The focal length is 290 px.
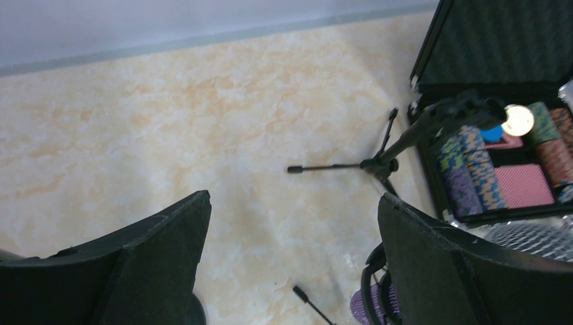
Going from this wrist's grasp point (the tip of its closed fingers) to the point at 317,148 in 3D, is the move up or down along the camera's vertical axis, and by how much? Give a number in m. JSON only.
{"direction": "up", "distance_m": 0.041}

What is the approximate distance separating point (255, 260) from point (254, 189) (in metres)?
0.09

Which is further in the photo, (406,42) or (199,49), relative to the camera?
(406,42)

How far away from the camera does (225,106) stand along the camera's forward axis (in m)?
0.45

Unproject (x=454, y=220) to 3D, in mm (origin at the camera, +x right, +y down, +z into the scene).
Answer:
(224, 79, 398)

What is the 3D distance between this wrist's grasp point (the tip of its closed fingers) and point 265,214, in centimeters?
25.7

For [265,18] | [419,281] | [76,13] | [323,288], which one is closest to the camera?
[419,281]

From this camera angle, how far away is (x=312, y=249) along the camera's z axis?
390mm

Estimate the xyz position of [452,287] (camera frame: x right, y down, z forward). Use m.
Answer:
(0.044, 0.034, 0.078)

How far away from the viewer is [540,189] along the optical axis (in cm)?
45.0

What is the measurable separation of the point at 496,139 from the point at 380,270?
379mm

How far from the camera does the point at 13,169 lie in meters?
0.37

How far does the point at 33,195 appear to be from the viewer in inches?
14.37

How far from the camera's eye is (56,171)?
37.9 cm

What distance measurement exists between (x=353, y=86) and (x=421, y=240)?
0.44m

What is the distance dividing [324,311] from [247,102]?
315 mm

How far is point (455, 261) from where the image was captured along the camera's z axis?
2.99 inches

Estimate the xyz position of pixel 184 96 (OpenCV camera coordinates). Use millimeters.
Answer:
(-164, -101, 446)

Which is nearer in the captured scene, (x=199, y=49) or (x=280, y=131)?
(x=280, y=131)

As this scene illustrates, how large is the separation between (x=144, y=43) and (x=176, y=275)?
1.576 feet

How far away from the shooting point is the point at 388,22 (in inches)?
22.45

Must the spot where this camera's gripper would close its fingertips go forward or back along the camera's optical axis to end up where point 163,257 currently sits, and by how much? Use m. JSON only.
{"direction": "back", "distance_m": 0.052}

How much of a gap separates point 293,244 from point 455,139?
0.28 metres

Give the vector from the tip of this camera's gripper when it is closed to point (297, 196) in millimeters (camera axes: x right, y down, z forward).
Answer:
(9, 28, 265)

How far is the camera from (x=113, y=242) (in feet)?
0.27

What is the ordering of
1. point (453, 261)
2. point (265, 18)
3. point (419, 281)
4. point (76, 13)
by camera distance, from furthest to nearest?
point (265, 18), point (76, 13), point (419, 281), point (453, 261)

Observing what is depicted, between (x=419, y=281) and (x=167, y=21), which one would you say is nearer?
(x=419, y=281)
